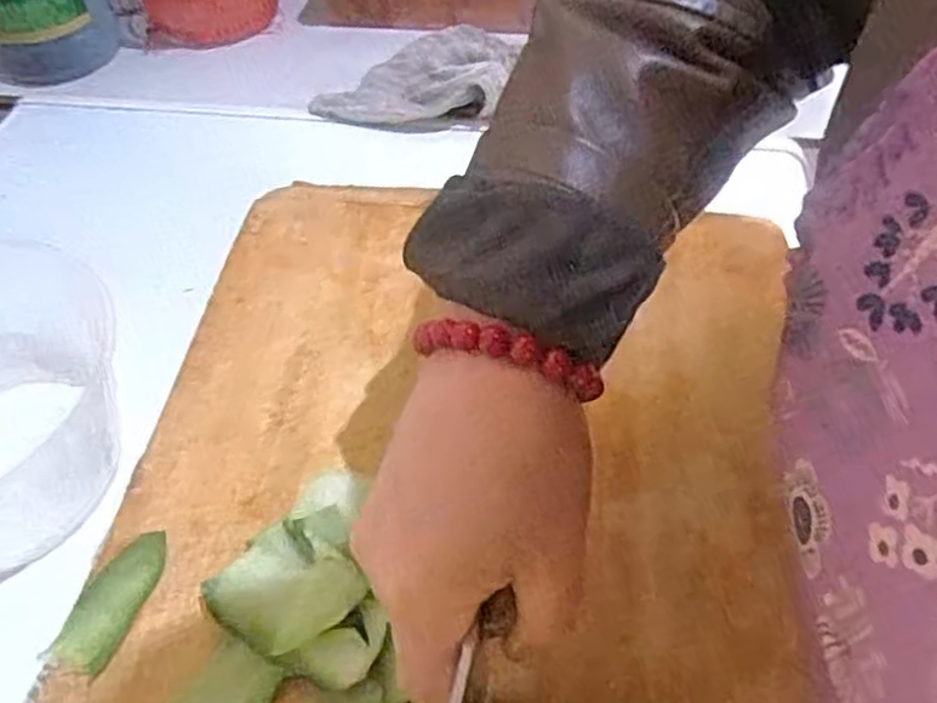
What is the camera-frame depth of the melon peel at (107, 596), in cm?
35.3
